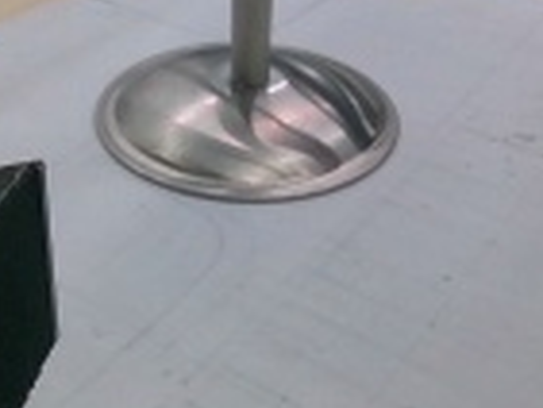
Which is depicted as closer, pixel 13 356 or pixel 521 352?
pixel 13 356

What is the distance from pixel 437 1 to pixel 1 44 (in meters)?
0.28

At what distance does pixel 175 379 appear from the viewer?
27.9cm

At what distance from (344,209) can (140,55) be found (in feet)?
0.56

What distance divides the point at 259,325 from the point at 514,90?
0.23m

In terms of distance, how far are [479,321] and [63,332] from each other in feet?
0.49

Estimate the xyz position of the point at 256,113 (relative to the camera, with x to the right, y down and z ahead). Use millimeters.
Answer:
(-8, -44, 403)

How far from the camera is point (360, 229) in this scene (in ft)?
1.14

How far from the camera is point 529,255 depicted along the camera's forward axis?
1.117 ft

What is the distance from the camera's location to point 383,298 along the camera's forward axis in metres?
0.32

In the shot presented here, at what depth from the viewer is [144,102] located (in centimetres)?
41.0

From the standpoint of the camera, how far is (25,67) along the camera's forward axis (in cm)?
44.5

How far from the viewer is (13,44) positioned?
1.527ft

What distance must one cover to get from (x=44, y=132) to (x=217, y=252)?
12.0 centimetres

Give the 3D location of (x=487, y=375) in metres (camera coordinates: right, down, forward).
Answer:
(0.073, 0.058, 0.287)

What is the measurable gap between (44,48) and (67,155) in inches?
4.44

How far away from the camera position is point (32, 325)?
10.1 centimetres

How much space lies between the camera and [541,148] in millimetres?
408

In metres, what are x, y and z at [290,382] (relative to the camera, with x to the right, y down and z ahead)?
(0.006, 0.059, 0.280)
